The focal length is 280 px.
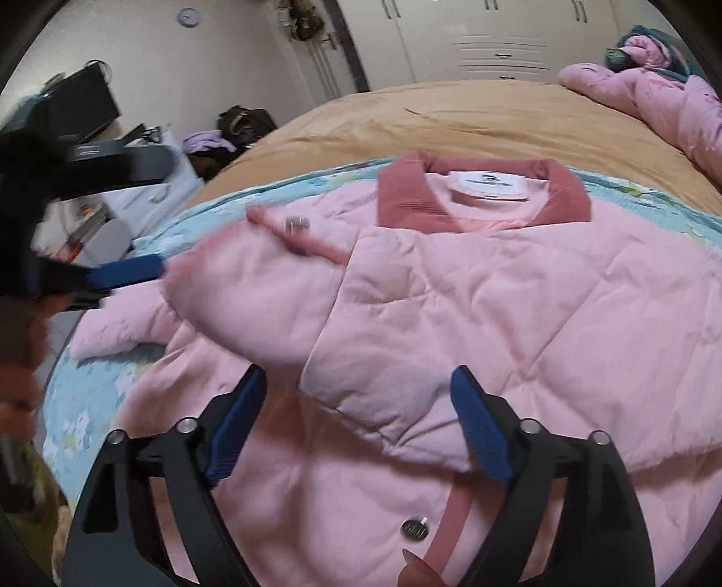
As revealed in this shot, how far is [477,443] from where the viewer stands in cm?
8.1

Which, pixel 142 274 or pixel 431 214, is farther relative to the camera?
pixel 431 214

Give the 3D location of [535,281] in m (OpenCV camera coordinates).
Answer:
(0.098, -0.009, 0.131)

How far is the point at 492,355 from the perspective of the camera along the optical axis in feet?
0.393

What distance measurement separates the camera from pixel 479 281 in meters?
0.145

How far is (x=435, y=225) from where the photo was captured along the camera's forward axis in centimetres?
22.3

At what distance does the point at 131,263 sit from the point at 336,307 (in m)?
0.147

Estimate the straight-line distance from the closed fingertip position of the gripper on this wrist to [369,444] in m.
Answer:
0.042

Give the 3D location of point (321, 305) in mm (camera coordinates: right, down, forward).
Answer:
(-17, 4, 126)

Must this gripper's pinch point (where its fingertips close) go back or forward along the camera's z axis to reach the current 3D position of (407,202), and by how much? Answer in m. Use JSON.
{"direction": "forward", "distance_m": 0.116}

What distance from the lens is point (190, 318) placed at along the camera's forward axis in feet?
0.369

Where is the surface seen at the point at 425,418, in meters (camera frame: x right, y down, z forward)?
(0.029, 0.053, 0.110)

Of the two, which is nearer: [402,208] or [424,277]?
[424,277]

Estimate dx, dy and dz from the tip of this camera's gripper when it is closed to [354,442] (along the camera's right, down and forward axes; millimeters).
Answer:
(-3, 43, 8)

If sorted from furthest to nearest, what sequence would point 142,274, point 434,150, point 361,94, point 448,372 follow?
point 361,94, point 434,150, point 142,274, point 448,372

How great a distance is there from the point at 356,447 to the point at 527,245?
0.159 m

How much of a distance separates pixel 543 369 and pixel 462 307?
0.179 ft

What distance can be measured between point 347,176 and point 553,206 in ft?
0.967

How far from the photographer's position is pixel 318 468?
132 millimetres

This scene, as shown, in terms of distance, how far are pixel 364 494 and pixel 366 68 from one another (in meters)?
2.606

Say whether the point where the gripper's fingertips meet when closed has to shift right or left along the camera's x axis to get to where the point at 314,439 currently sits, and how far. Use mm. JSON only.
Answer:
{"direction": "left", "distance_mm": 27}

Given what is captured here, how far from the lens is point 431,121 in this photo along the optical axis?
0.525 meters

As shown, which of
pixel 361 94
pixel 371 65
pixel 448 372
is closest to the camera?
pixel 448 372

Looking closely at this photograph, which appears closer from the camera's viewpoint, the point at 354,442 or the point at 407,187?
the point at 354,442

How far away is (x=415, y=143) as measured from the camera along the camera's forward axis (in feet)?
1.414

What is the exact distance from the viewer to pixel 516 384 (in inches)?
4.33

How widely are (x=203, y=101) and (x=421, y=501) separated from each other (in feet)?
8.052
